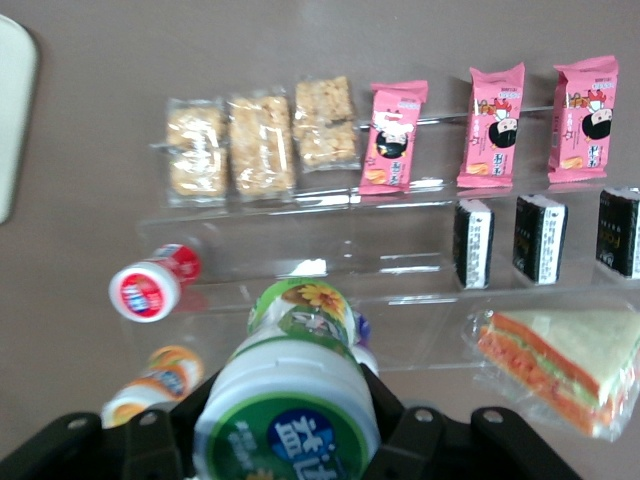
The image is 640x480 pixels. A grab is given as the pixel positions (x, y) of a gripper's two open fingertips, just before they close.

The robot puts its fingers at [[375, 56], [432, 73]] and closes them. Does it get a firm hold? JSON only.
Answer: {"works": false, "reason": "misses"}

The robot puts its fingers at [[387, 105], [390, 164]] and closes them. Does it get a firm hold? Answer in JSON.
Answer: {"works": false, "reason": "too_narrow"}

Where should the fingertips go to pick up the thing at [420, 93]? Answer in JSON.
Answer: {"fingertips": [[357, 141], [418, 148]]}

